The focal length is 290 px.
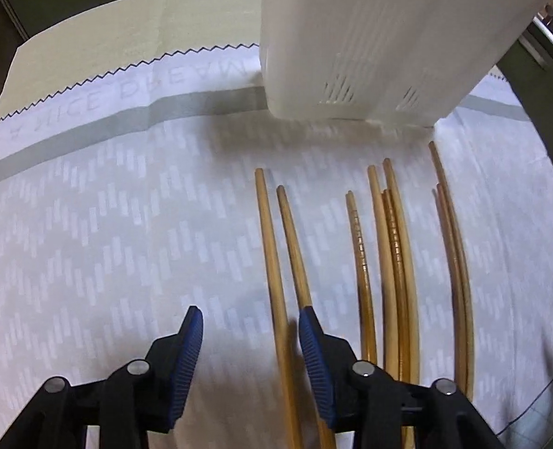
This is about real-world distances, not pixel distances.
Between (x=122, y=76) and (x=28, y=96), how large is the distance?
10.8 cm

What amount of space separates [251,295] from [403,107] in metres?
0.15

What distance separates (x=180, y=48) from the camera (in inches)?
7.52

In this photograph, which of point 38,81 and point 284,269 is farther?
point 38,81

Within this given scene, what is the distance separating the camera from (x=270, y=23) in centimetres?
11.6

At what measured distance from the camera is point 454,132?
196 millimetres

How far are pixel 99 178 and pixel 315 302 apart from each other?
14.7 cm

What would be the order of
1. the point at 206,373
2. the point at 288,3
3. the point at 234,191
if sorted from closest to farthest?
1. the point at 288,3
2. the point at 206,373
3. the point at 234,191

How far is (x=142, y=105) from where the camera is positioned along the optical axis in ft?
0.55

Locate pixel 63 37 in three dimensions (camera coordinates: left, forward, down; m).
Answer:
(0.227, 0.197, -0.219)

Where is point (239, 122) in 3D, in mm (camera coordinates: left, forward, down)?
(22, 170, -65)

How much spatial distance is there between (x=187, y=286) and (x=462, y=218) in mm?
184

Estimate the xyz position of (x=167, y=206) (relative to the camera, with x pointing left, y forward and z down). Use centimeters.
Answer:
(5.9, 14.8, -1.1)

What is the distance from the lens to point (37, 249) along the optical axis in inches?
5.14

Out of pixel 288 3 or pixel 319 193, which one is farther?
pixel 319 193

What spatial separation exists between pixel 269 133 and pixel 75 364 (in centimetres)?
17.9

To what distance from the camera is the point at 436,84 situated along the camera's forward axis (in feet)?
0.46

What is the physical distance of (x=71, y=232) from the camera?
13.7 centimetres

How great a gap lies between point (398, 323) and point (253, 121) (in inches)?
5.81

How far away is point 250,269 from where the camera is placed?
5.64 inches

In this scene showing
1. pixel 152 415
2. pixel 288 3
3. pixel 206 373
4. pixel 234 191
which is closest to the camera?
pixel 152 415

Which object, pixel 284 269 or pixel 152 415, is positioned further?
pixel 284 269

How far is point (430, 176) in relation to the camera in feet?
0.58
